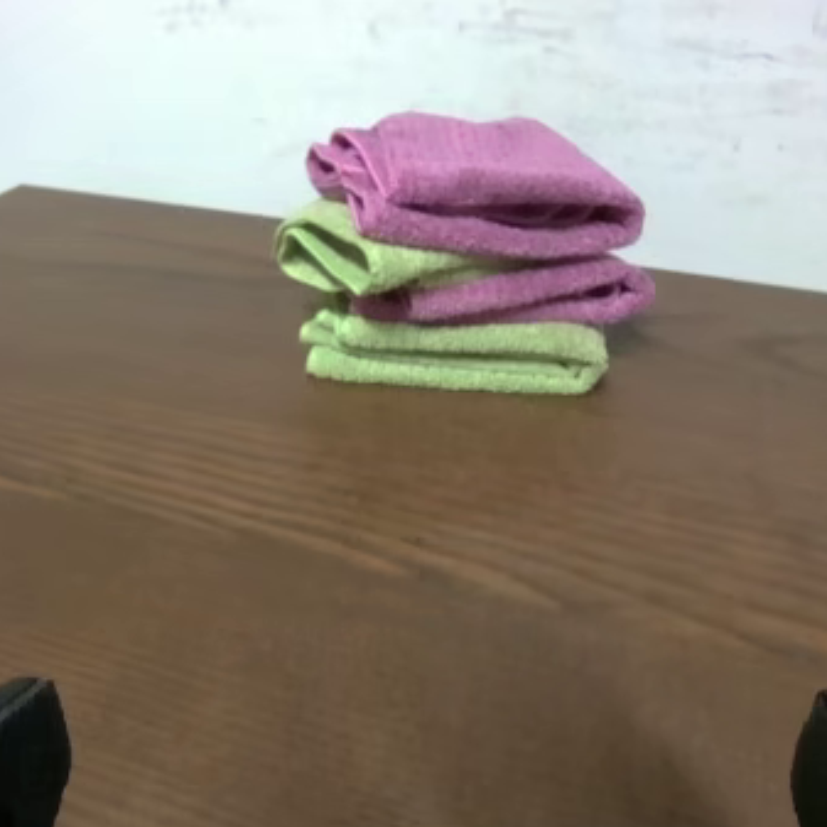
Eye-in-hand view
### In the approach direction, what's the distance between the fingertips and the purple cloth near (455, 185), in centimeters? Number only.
31.0

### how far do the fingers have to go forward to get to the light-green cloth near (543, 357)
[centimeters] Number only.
32.8

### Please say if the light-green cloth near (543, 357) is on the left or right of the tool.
right

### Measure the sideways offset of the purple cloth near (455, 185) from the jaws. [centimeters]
right: 1.3

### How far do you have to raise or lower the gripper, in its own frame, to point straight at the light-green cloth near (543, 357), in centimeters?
down: 7.2

